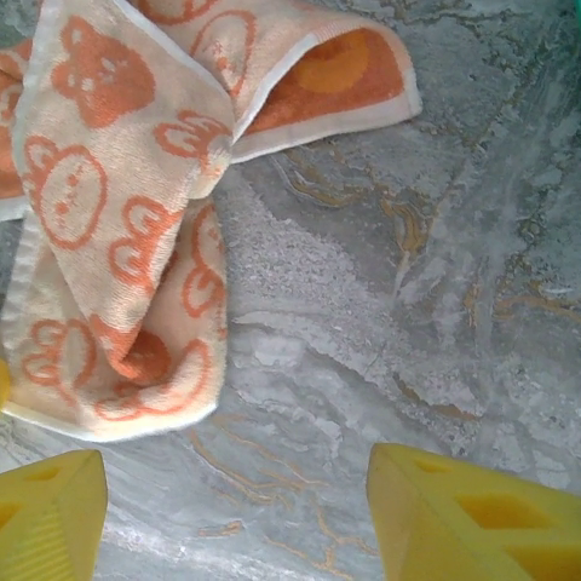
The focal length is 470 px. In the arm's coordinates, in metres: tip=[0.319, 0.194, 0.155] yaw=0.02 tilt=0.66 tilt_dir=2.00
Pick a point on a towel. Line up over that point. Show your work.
Towel: at (121, 114)
Going straight down, the gripper lands at: (323, 407)
Offset right in the picture ≈ -0.076 m
Offset up in the picture ≈ 0.133 m
Picture right, in the arm's axes = (cos(yaw), sin(yaw)) = (cos(0.02), sin(0.02)) = (1.000, 0.020)
Picture up, in the arm's axes = (-sin(yaw), cos(yaw)) = (-0.020, 1.000)
Move = offset right × picture right + offset up × picture up = -0.076 × (1.000, 0.020) + 0.133 × (-0.020, 1.000) = (-0.079, 0.131) m
New position = tip + move = (0.319, 0.194) + (-0.079, 0.131) = (0.240, 0.325) m
Distance to move = √((-0.079)² + 0.131²) = 0.153 m
Lined up to begin with (within 0.02 m)? 0.153 ≥ 0.02, so no
